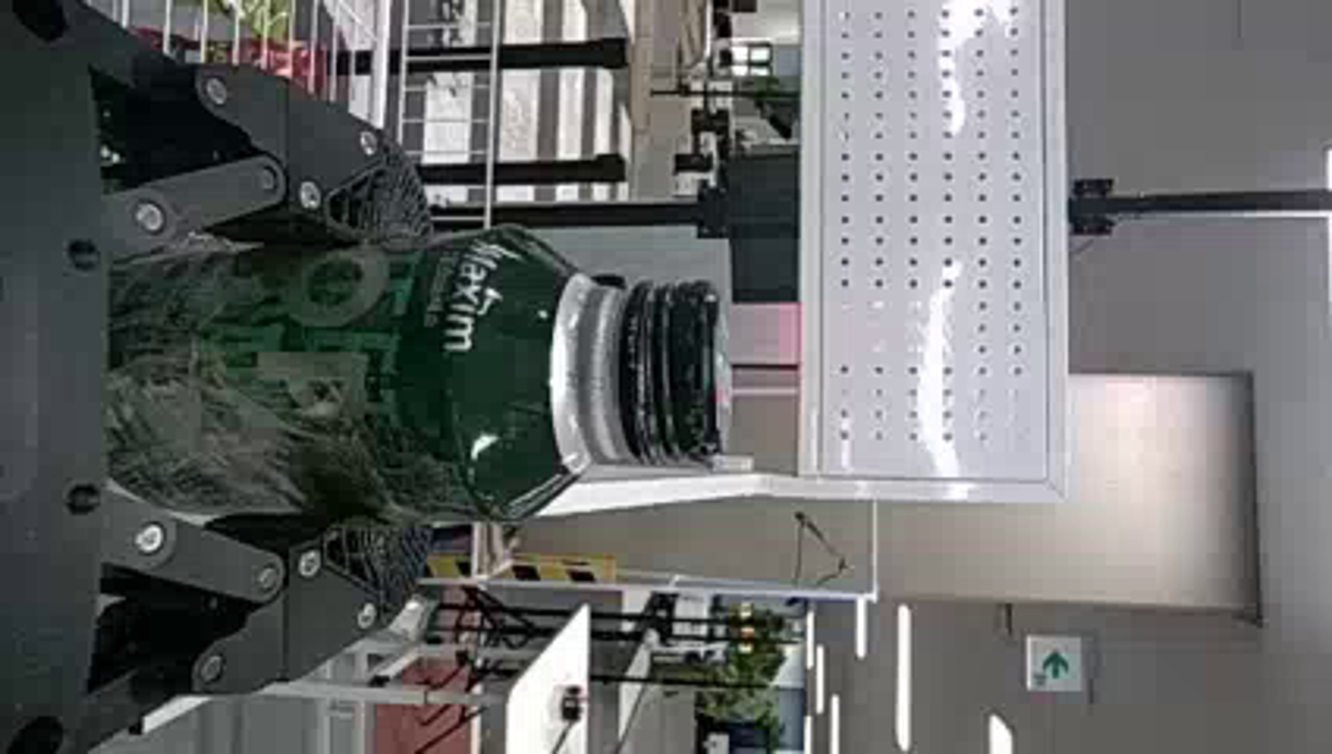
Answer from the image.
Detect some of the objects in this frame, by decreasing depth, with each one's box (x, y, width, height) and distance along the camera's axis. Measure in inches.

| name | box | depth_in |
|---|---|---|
| green exit sign | [1024, 635, 63, 59] | 108.6 |
| white table | [506, 606, 85, 148] | 52.5 |
| white perforated metal panel | [801, 0, 267, 500] | 19.8 |

